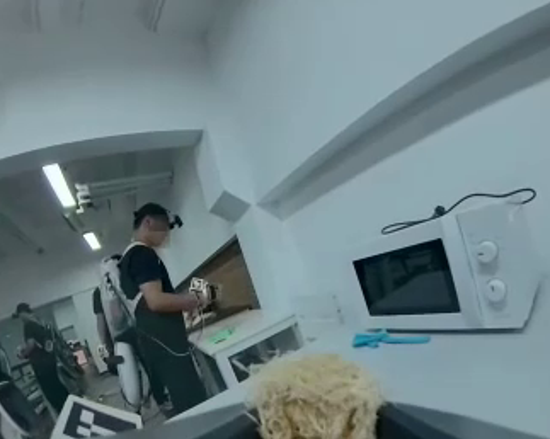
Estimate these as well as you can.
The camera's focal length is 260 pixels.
Measured from the camera, the spot at pixel (218, 48) is 1.9m away.
The straight-line distance between the spot at pixel (218, 48) and the spot at pixel (331, 283) is 1.9m.
Looking at the spot at pixel (389, 89) and the spot at pixel (297, 237), the camera sits closer to the spot at pixel (389, 89).
From the viewpoint of this photo, the spot at pixel (491, 126) is 0.7m away.
